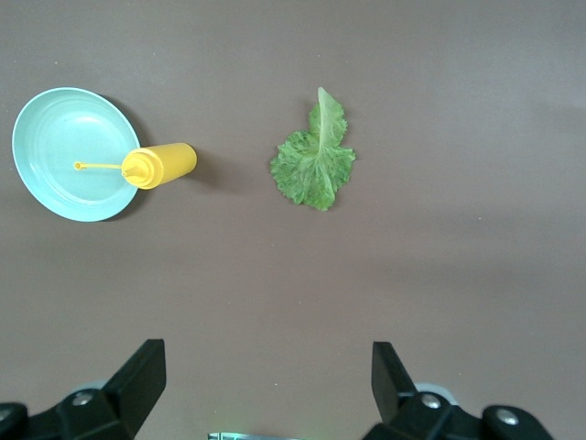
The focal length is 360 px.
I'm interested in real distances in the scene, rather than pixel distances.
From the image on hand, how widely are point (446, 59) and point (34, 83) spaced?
0.604 meters

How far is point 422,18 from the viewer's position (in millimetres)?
480

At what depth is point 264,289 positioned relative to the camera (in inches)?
23.45

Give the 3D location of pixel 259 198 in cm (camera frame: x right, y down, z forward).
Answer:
(-5.6, -3.6, 55.6)

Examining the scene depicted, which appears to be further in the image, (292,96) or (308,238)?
(308,238)

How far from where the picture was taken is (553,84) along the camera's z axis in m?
0.493

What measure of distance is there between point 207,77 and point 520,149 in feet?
1.546

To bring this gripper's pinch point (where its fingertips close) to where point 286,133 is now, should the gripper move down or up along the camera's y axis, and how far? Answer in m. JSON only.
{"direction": "up", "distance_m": 0.191}

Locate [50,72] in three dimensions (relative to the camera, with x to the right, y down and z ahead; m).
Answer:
(-0.363, -0.221, 0.521)

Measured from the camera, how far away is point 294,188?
1.784ft

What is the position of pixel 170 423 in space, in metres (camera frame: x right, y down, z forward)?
(-0.241, 0.390, 0.678)

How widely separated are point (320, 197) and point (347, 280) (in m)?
0.149

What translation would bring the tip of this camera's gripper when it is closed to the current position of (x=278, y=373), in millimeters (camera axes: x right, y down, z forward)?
(-19, 214, 473)

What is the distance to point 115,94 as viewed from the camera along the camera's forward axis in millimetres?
525

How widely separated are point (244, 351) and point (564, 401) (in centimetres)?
57.2

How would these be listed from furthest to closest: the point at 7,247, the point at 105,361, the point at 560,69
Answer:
the point at 105,361, the point at 7,247, the point at 560,69

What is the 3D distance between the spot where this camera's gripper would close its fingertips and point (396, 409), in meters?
0.066

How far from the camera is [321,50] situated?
0.496 metres

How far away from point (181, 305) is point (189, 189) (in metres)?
0.206

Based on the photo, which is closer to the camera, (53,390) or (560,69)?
(560,69)

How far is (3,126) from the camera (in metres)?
0.546

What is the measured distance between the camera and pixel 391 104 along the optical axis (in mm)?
510

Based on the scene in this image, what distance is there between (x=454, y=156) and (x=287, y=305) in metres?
0.354

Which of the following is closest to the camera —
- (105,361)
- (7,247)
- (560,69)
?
(560,69)

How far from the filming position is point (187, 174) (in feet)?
1.809

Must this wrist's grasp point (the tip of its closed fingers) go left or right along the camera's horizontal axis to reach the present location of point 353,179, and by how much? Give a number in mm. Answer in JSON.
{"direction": "right", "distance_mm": 100}

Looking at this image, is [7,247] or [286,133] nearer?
[286,133]
